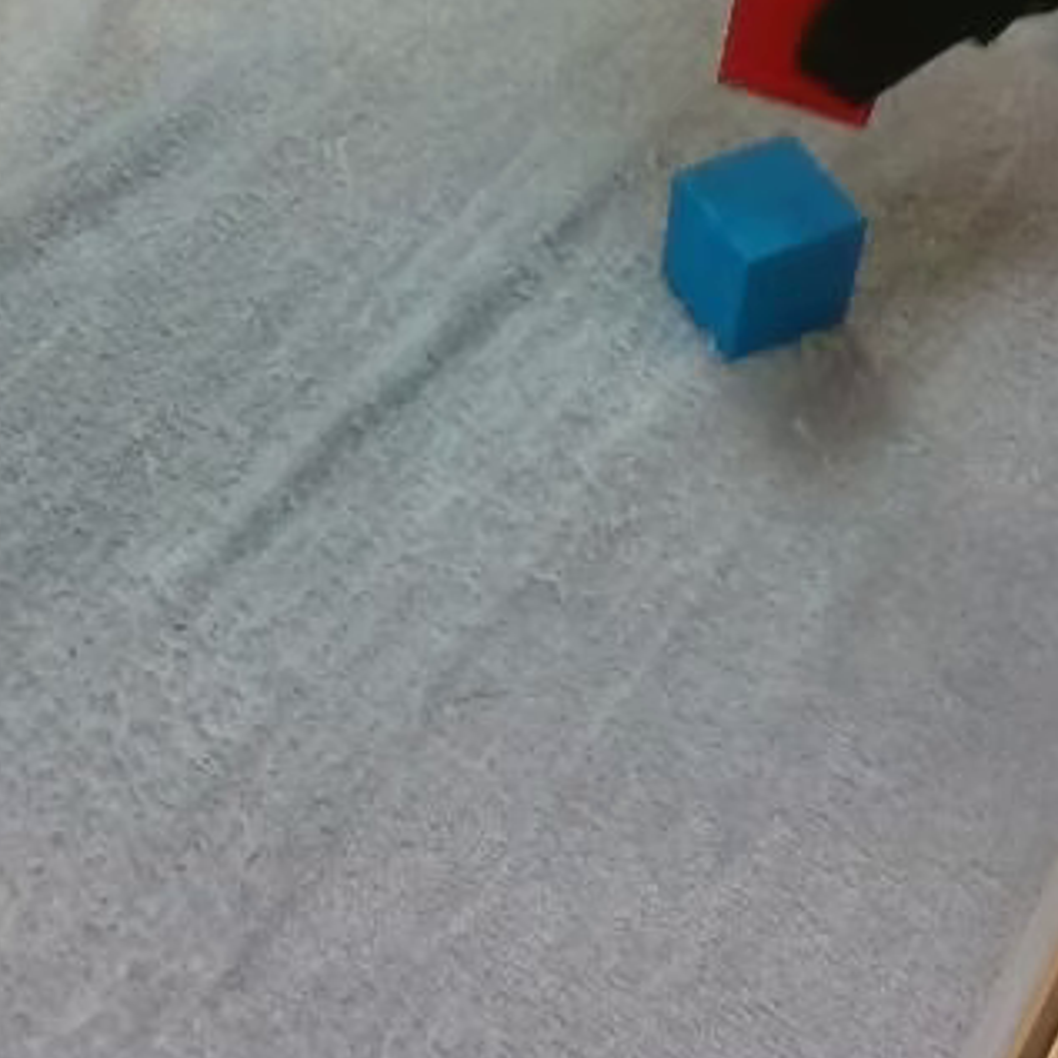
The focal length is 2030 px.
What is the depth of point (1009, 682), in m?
0.518
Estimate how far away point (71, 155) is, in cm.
62.0
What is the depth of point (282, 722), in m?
0.497
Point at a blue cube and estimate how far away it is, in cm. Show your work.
Pixel: (769, 235)
Edge pixels: (667, 280), (859, 211)
Span in the image = sqrt((859 - 667)**2 + (280 - 211)**2) = 204 px
True span ~ 6.1 cm
Distance = focal length * true span / span in the image = 2030 * 6.1 / 204 = 60.7 cm
